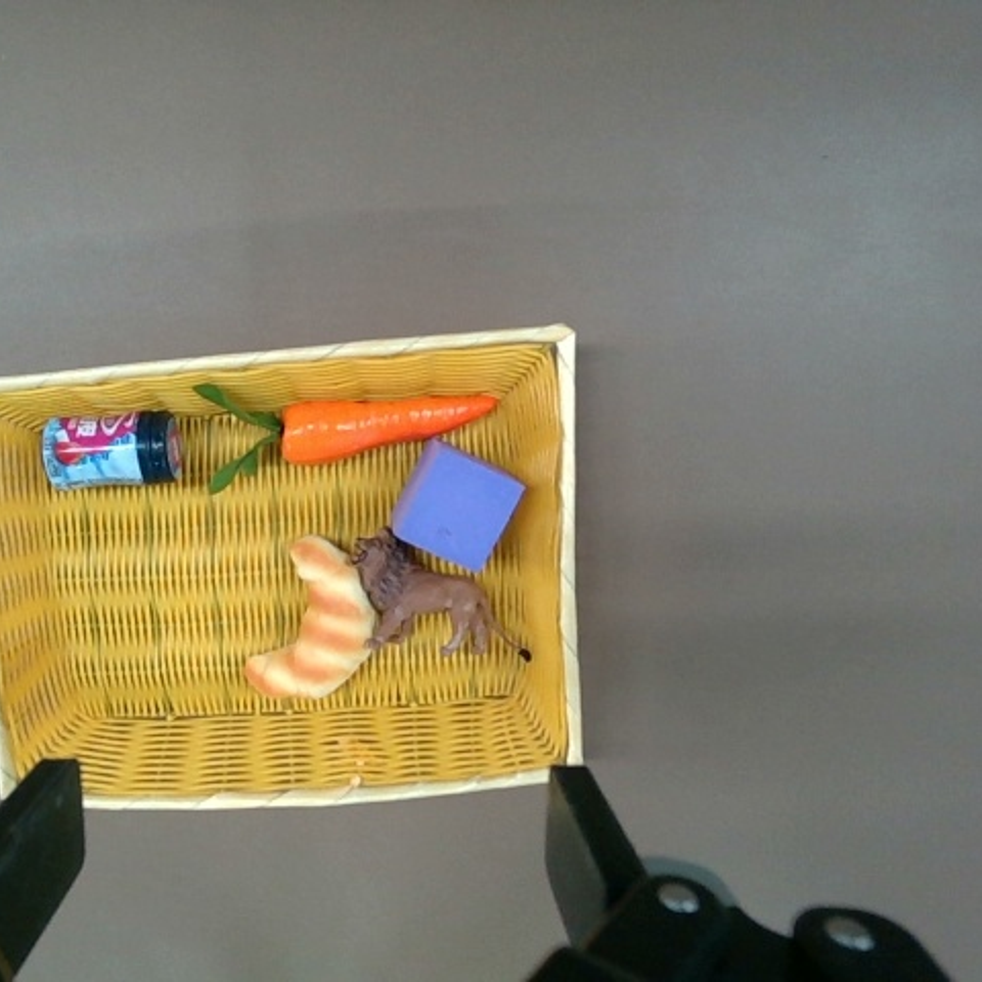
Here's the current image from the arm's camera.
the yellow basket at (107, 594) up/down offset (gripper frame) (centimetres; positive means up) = -5.8
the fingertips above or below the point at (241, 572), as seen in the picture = below
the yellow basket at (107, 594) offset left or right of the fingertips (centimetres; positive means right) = -17.6
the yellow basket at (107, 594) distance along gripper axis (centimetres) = 39.6
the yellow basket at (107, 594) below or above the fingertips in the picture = above
